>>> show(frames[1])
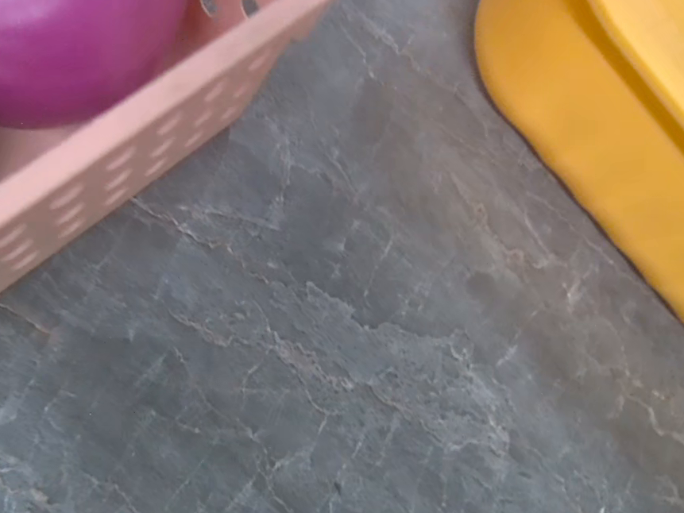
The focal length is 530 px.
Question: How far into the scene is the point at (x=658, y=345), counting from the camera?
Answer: 0.253m

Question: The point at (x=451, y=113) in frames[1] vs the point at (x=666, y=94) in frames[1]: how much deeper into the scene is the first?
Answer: 0.059m

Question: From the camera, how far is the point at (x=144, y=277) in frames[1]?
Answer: 0.167m

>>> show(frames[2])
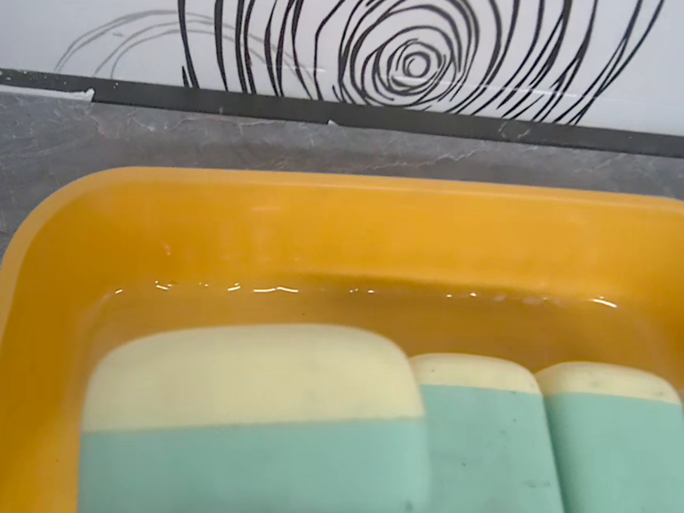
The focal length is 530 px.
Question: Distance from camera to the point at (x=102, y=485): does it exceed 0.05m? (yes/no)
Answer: yes

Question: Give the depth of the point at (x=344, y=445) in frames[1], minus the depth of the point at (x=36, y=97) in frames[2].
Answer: -0.129m

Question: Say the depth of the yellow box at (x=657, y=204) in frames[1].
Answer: 0.208m

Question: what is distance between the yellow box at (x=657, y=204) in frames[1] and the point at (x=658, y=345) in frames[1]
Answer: 0.074m

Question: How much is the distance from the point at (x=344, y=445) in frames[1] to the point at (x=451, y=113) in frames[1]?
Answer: 0.131m

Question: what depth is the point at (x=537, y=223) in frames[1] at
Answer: 0.238m

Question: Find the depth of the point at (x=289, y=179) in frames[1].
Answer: 0.194m

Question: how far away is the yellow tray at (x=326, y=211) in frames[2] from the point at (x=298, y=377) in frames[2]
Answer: 0.181m

